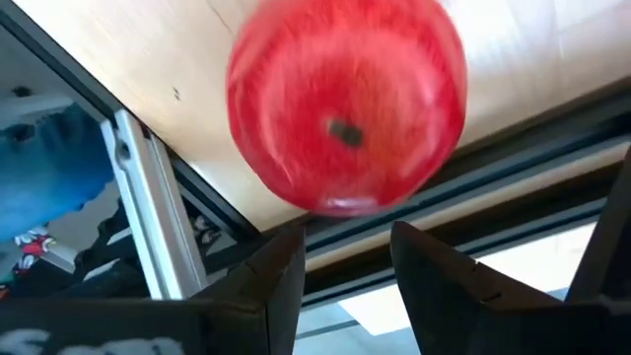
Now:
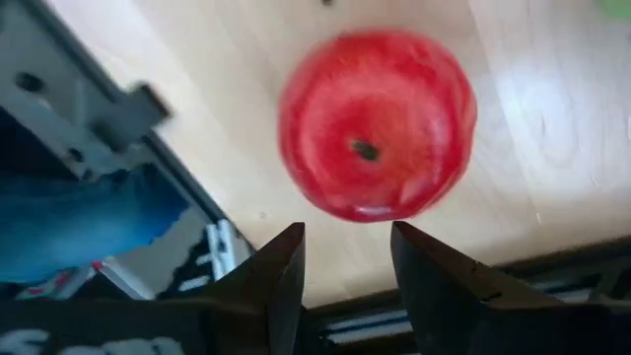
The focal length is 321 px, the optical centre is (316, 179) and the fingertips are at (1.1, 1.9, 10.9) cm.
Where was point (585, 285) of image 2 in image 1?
[608, 134]
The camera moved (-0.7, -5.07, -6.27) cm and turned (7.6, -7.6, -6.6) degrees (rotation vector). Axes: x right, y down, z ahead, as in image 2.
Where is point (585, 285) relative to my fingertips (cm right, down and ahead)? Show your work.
In image 1: (608, 134)
Lens distortion: small
With the camera's turn undone = (608, 134) rotated by (-7.6, 7.6, 6.6) degrees = (697, 215)
Disparity in x = 697 - 585 = 112 px
Pixels from centre = 697 - 316 = 381 px
Depth = (focal length × move right - pixels from centre × move ahead) / disparity = (321 × (-0.7) - 381 × (-6.27)) / 112 = (-224.7 - (-2388.87)) / 112 = 2164.17 / 112 = 19.3 cm
Right of the camera ≈ 16.4 cm
Down from the camera ≈ 6.5 cm
Offset = (right, down, depth) - fingertips = (16.4, 6.5, 19.3) - (1.1, 1.9, 10.9) = (15.3, 4.6, 8.4) cm
Between the fingers? no
